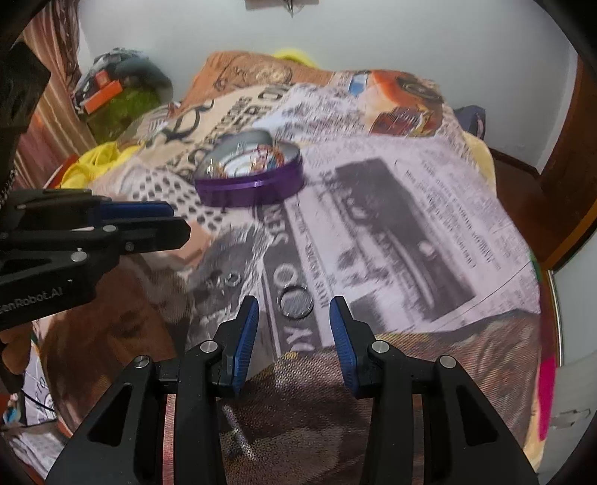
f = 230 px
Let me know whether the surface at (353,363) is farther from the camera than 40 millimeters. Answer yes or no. yes
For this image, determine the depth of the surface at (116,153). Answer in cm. 52.7
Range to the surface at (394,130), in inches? 11.5
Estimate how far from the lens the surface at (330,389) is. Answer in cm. 10.1
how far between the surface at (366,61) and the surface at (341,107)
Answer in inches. 43.7
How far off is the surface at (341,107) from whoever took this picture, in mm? 305
